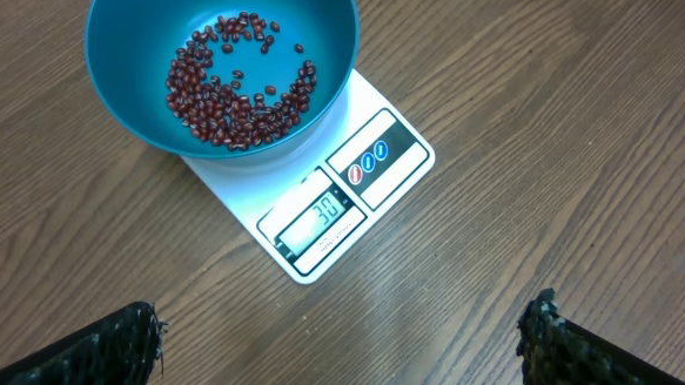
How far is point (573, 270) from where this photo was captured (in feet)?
1.019

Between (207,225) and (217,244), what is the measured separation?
0.059 ft

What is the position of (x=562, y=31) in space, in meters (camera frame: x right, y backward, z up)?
(0.208, -0.355, 0.153)

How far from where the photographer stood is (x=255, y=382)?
0.288 metres

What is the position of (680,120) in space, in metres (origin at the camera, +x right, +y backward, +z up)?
(0.306, -0.339, 0.065)

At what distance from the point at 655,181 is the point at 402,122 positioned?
22.9cm

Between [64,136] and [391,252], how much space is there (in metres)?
0.294

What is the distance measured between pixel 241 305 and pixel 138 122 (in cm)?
15.4

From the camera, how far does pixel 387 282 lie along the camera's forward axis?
0.305 meters

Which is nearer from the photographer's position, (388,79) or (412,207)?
(412,207)

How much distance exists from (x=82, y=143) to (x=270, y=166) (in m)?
0.168

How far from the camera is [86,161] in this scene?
32.0cm

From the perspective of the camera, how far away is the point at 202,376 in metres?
0.288

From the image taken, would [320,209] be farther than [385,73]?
No

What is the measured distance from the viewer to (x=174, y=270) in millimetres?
303

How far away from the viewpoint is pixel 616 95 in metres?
0.343

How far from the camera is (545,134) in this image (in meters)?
0.334

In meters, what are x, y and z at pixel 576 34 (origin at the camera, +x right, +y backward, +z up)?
(0.221, -0.355, 0.149)

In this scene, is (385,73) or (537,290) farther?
(385,73)

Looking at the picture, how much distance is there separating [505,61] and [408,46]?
0.298ft

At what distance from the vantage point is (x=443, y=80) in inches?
13.44
